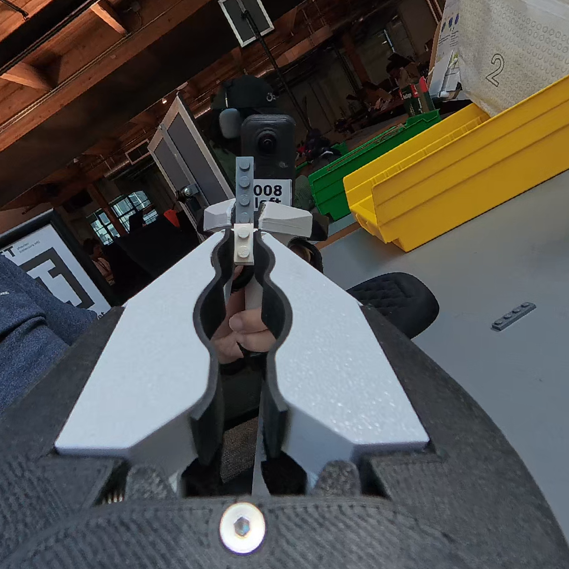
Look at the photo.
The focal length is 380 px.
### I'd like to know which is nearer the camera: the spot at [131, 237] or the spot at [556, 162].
The spot at [556, 162]

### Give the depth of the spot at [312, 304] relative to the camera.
Approximately 9.7 cm

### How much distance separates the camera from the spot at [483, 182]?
Approximately 47.6 cm

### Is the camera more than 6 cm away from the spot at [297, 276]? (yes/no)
Yes

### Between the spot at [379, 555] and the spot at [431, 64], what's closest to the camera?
The spot at [379, 555]

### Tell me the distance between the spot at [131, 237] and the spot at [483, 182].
Approximately 114.2 cm

